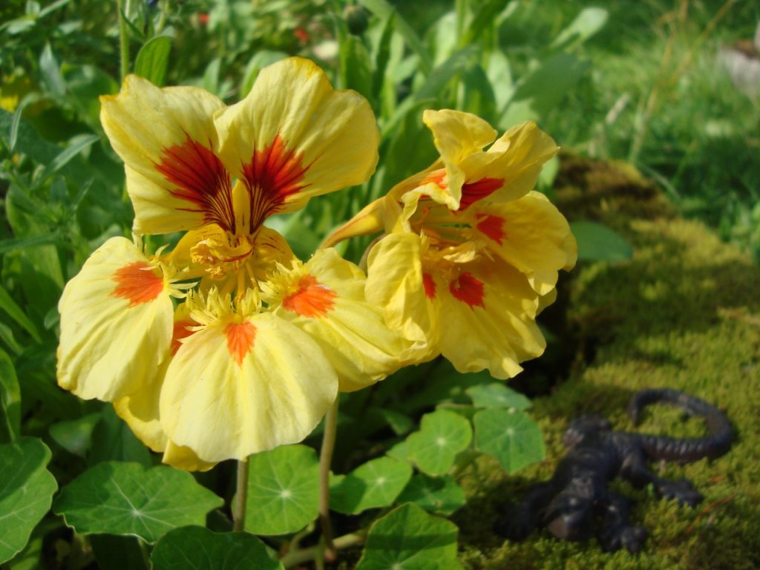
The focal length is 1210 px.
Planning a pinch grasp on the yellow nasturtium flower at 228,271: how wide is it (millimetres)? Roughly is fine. 50
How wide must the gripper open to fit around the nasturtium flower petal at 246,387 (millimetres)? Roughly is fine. 26
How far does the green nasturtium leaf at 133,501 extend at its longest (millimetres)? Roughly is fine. 31
